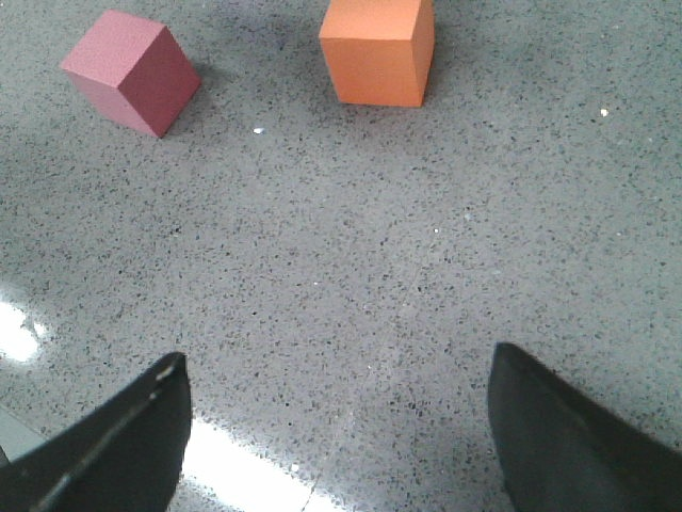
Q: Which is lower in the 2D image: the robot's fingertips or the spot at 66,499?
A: the spot at 66,499
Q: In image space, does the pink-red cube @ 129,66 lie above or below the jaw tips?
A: above
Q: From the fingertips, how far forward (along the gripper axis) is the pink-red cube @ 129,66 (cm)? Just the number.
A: 28.0
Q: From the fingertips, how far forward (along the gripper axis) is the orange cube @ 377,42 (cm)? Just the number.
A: 24.8
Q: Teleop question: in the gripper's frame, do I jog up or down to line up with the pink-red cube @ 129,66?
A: up
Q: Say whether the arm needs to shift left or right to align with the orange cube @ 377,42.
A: right
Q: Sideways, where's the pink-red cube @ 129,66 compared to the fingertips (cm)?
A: left 14.7
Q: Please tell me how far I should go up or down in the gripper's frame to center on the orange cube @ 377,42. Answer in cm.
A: up 7.3
